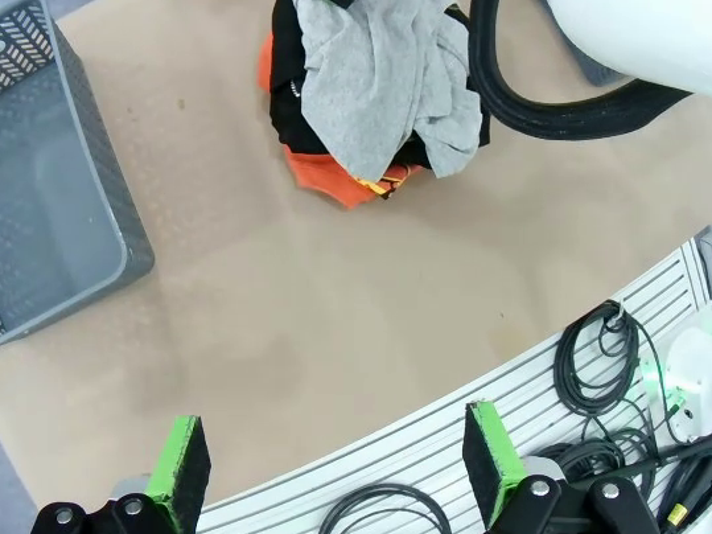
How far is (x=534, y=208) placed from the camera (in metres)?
0.530

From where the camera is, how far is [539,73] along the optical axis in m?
0.537

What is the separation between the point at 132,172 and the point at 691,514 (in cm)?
114.1

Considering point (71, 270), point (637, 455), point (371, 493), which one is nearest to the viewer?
point (71, 270)

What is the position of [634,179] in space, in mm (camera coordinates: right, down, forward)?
(374, -117, 557)

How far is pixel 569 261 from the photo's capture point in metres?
0.536

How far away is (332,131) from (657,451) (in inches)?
31.24

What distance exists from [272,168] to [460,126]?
0.195 m

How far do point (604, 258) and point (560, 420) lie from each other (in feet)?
0.961

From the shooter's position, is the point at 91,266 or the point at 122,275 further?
the point at 91,266

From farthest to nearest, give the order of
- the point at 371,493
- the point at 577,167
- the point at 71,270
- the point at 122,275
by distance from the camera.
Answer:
the point at 371,493 → the point at 577,167 → the point at 71,270 → the point at 122,275

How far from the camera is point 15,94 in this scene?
431 millimetres

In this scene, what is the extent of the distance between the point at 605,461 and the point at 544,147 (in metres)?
0.523

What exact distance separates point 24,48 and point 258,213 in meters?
0.327

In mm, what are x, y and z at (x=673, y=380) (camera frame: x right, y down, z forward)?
(553, 194, 685)

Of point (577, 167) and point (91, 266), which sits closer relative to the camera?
point (91, 266)

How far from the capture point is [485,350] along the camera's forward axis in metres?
0.516

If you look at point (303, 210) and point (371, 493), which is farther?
point (371, 493)

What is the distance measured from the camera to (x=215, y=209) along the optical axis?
0.473m

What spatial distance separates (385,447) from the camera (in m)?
0.641

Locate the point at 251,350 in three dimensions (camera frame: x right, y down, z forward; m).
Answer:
(-0.106, 0.086, 0.476)

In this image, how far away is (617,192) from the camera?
0.551 m

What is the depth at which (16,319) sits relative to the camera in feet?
1.408
